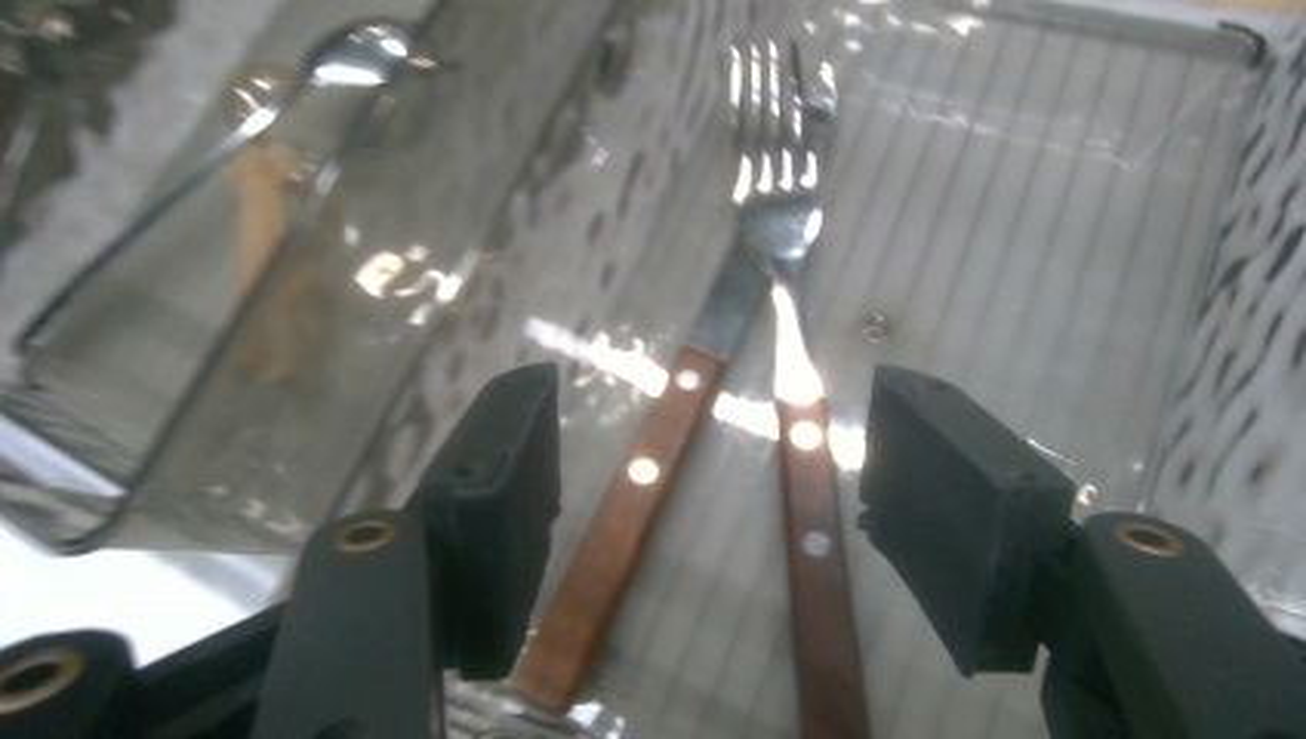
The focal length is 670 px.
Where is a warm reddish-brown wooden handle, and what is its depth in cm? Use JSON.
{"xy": [568, 638], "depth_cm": 16.9}
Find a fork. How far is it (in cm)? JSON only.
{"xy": [780, 109], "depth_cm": 21.7}
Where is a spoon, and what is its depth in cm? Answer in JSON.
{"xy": [355, 56], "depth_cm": 25.1}
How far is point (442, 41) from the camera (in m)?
0.156
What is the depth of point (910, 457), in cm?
8.8
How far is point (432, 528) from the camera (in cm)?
6.9
